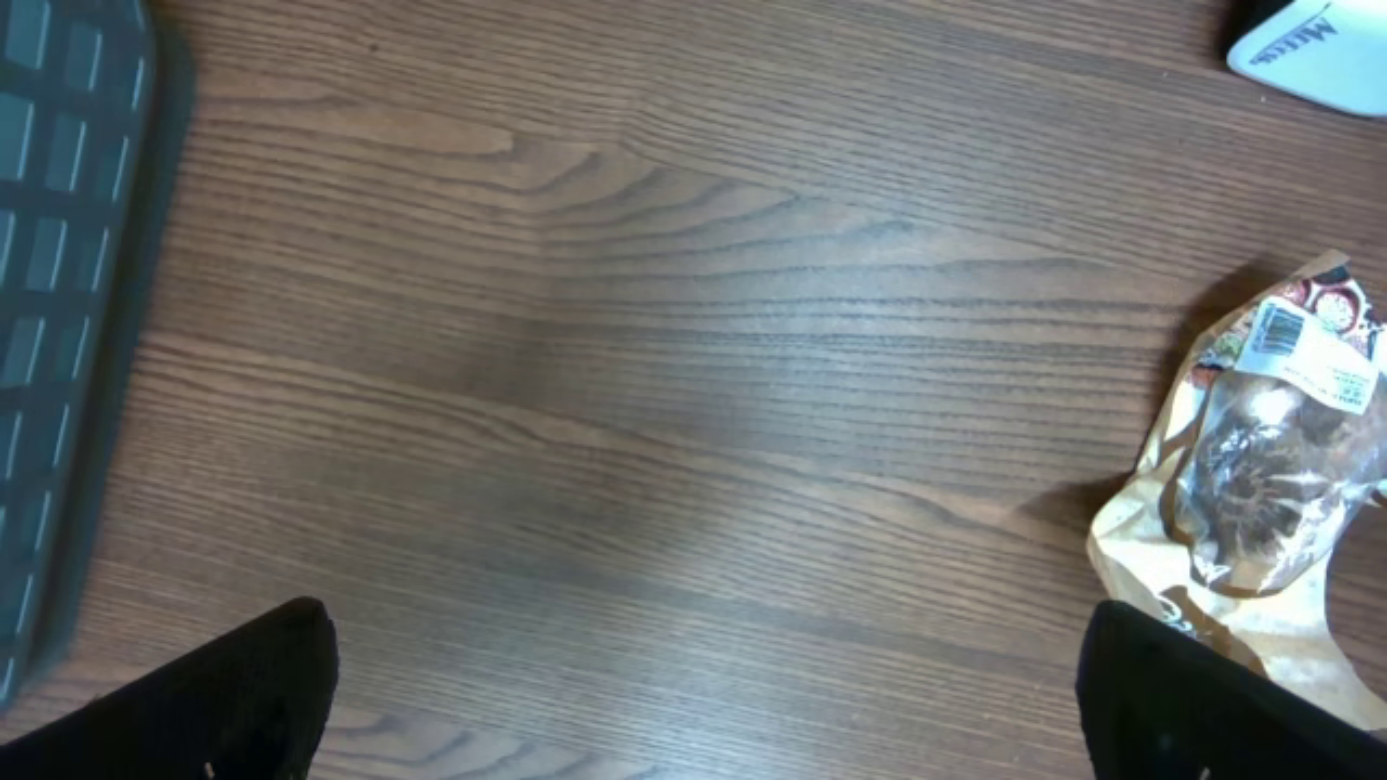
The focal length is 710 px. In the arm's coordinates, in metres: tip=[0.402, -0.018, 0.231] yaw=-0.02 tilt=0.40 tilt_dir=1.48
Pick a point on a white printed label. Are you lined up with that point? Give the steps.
White printed label: pixel (1297, 354)
Where the gripper would land: (678, 434)
Error right in the picture ≈ 0.268 m
Error up in the picture ≈ 0.042 m
Picture right, in the arm's axes = (cos(yaw), sin(yaw)) = (cos(-0.02), sin(-0.02)) = (1.000, -0.020)
Picture up, in the arm's axes = (-sin(yaw), cos(yaw)) = (0.020, 1.000)
Move = error right × picture right + error up × picture up = 0.268 × (1.000, -0.020) + 0.042 × (0.020, 1.000) = (0.269, 0.037) m
Target = tip + move = (0.402, -0.018) + (0.269, 0.037) = (0.671, 0.019) m
Distance to move = √(0.269² + 0.037²) = 0.272 m
Lined up (within 0.02 m)? 0.272 ≥ 0.02, so no
